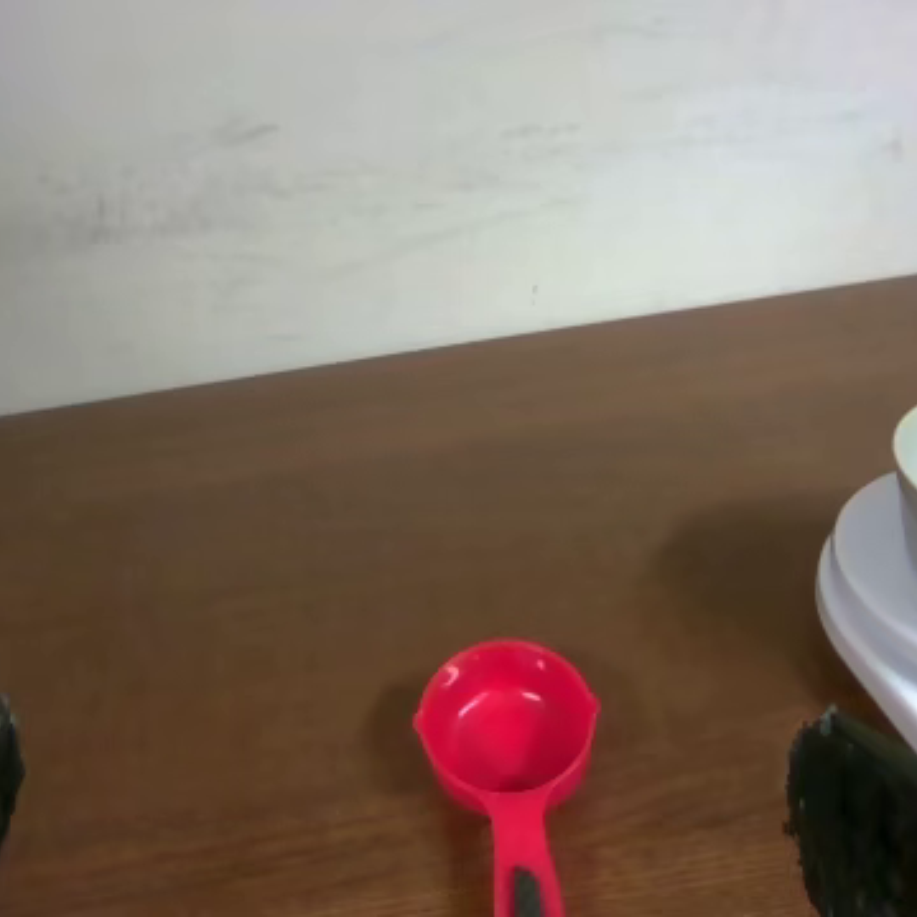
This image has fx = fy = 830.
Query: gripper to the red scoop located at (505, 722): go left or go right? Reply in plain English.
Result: To grasp the red scoop located at (505, 722), the jaws have to slide right.
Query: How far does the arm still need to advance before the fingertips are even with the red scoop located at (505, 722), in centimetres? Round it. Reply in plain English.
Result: The gripper's remaining advance to be level with the red scoop located at (505, 722) is 16 centimetres.
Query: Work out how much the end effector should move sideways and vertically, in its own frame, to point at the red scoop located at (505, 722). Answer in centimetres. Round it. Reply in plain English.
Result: In gripper coordinates, pointing the fingers straight at the red scoop located at (505, 722) calls for a shift of 3 centimetres right and 15 centimetres down.
